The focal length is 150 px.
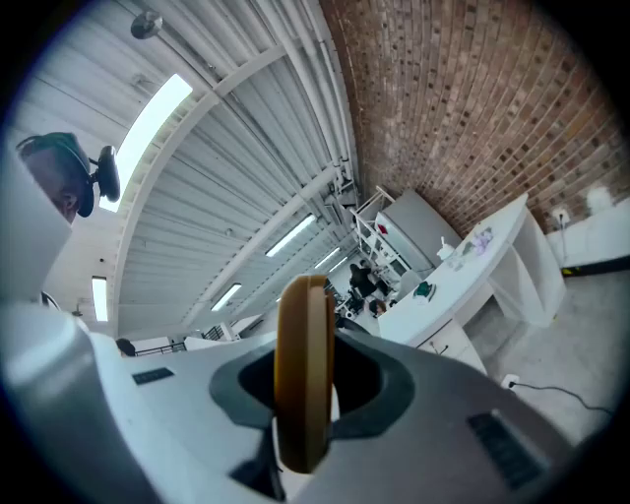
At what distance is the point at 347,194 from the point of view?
2.99 metres

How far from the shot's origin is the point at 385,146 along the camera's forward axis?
1.46 m

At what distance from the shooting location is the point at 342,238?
485.6cm

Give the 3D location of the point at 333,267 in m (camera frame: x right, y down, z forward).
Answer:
(0.672, 0.507, 5.364)

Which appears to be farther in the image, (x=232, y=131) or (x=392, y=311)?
(x=232, y=131)

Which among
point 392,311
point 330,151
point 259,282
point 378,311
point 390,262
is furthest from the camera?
point 259,282

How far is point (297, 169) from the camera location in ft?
7.29

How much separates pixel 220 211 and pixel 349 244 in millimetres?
4055

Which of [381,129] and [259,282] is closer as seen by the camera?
[381,129]

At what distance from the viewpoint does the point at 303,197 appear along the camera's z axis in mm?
2547

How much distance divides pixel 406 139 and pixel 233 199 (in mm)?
2262

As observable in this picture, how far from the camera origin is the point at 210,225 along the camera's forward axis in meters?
1.97

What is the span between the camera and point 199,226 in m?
1.85

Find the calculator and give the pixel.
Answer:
[304, 367]

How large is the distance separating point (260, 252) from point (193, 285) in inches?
65.61

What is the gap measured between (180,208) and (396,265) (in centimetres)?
354.7

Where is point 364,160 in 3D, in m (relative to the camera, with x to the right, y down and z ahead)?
(0.802, -1.488, 2.094)

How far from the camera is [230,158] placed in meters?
1.46
